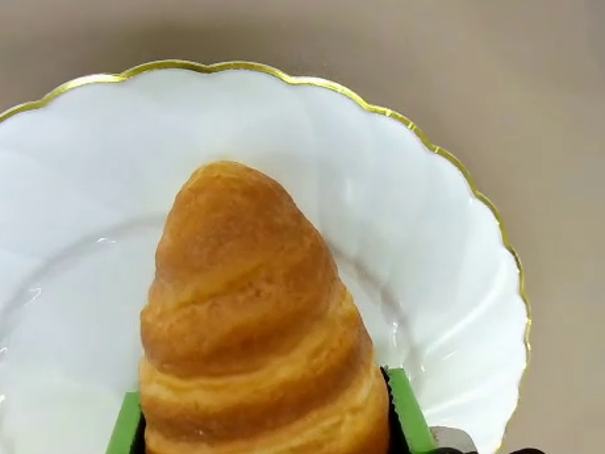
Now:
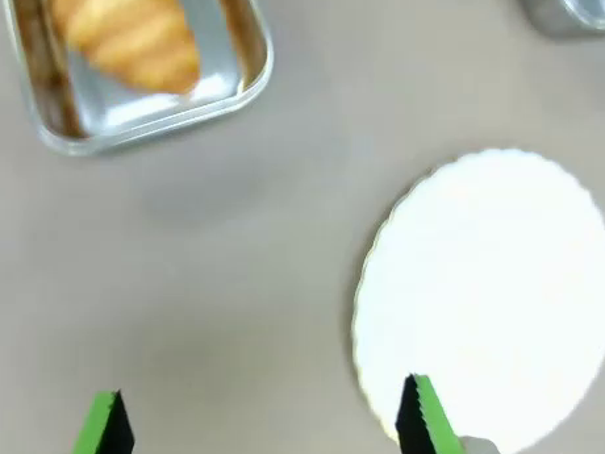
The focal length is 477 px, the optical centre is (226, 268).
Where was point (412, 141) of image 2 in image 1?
[68, 5]
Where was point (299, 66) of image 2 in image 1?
out of view
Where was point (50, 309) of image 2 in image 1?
out of view
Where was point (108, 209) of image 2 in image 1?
out of view
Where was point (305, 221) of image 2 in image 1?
out of view
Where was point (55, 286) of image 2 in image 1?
out of view
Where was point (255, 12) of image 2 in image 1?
out of view
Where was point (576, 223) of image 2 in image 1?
[456, 318]
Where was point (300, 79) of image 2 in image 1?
out of view
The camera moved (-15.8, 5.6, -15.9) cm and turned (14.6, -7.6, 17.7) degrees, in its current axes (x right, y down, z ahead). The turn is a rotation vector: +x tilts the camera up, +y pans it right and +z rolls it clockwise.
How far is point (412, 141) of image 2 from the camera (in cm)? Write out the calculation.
Same point in image 1: (68, 5)
Lens distortion: too large to triangulate
Estimated depth ≈ 28.1 cm
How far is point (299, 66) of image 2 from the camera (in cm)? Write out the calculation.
Same point in image 1: out of view, so can't triangulate
Estimated depth ≈ 27.5 cm
